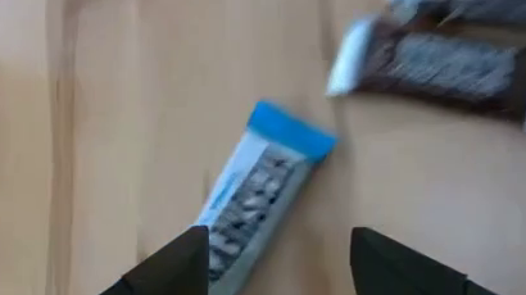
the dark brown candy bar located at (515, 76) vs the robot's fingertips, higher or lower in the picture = higher
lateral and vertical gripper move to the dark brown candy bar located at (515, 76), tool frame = right 8 cm / up 4 cm
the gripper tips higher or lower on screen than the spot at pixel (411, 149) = lower
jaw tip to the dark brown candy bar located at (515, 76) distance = 9 cm
